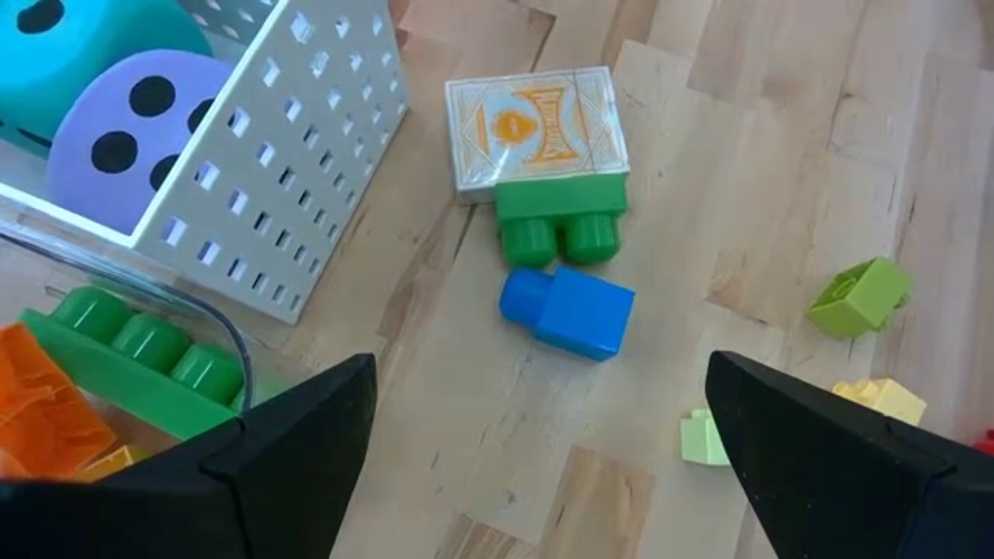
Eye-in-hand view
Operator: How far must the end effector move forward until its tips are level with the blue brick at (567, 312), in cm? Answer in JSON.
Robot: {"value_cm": 11.4}
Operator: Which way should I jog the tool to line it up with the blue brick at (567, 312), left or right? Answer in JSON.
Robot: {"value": "right"}
